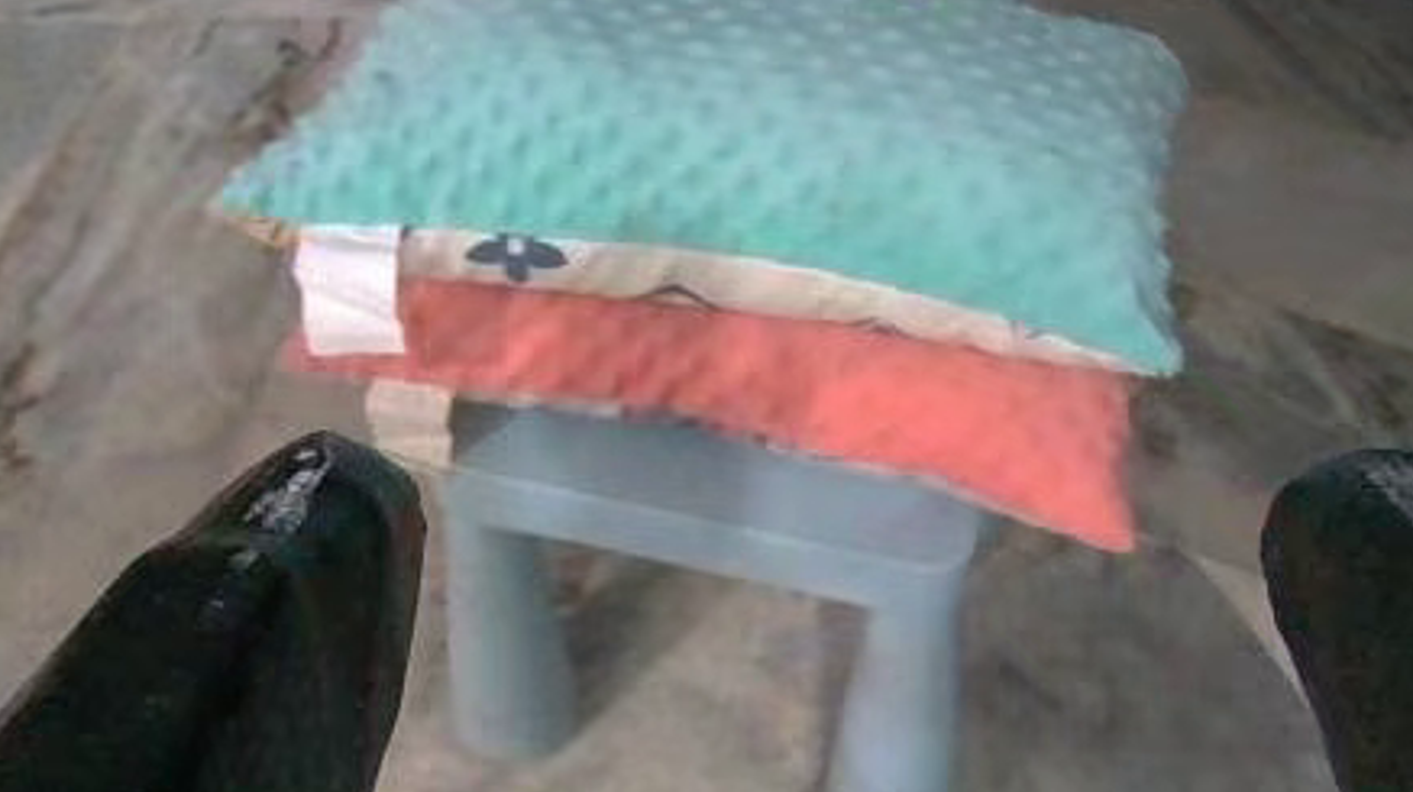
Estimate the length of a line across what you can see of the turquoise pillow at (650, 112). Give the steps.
Real size ≈ 39.0 cm
Edges: (360, 61), (1159, 203)
Size in the image = √((1159 - 360)² + (203 - 61)²) = 812 px
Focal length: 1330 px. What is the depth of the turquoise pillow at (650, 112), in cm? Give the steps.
Depth = focal length × real size / size in the image = 1330 × 39.0 / 812 = 63.9 cm
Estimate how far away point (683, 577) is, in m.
0.990
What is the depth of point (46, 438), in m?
1.083
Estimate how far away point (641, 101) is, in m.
0.607
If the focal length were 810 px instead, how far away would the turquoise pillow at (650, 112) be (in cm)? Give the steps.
Depth = focal length × real size / size in the image = 810 × 39.0 / 812 = 38.9 cm
